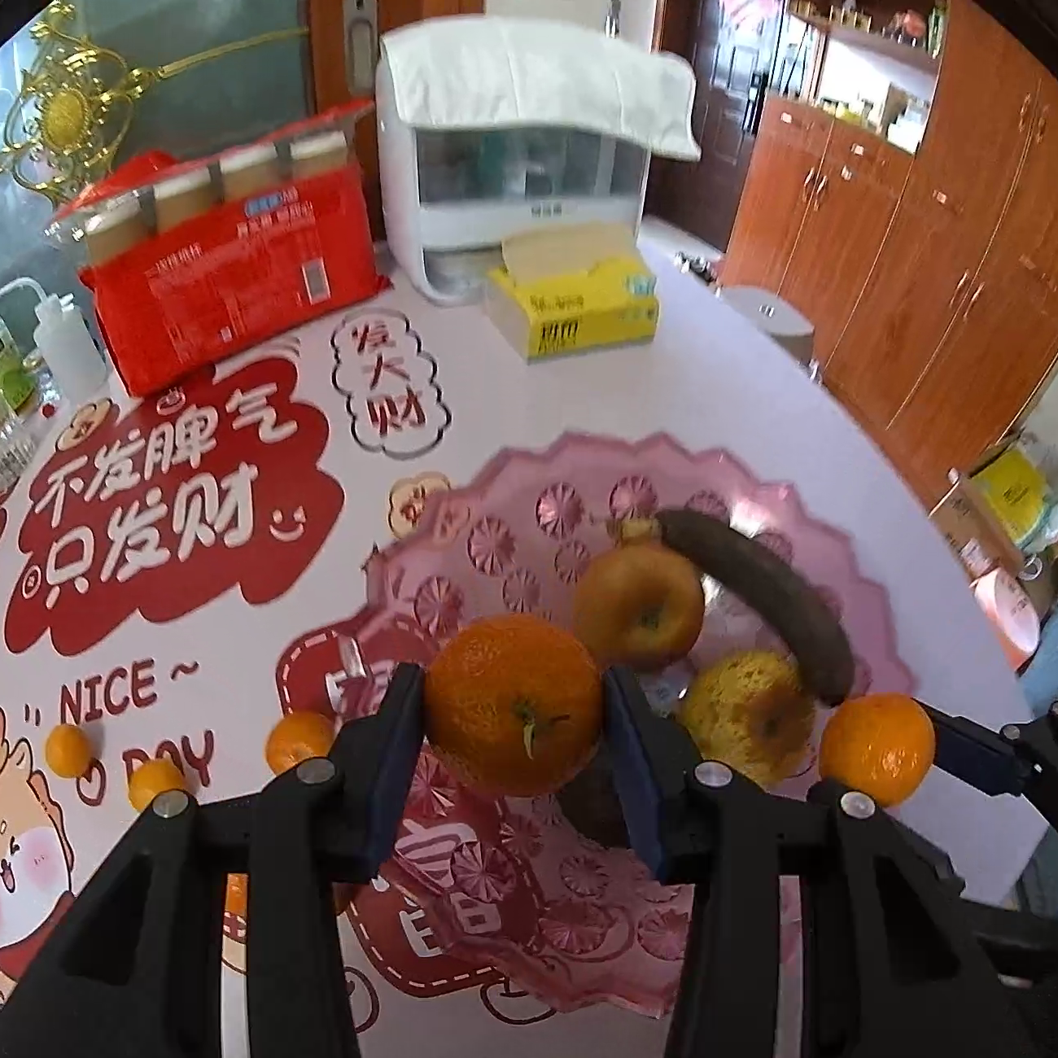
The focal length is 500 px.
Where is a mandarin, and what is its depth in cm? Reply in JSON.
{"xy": [511, 692], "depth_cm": 9.9}
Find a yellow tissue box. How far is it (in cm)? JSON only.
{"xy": [574, 288], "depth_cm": 37.8}
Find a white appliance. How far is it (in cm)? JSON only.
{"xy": [511, 126], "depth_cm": 28.7}
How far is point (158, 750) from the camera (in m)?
0.218
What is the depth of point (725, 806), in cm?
6.5
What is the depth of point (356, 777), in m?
0.076
